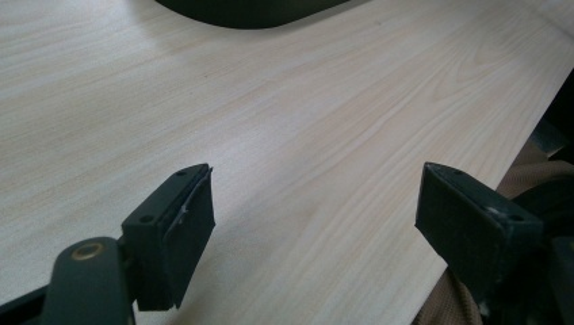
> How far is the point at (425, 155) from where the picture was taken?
Approximately 0.19 metres.
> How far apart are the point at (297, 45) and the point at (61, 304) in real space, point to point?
Roughly 0.19 metres.
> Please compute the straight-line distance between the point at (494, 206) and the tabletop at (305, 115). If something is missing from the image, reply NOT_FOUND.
approx 0.12 metres
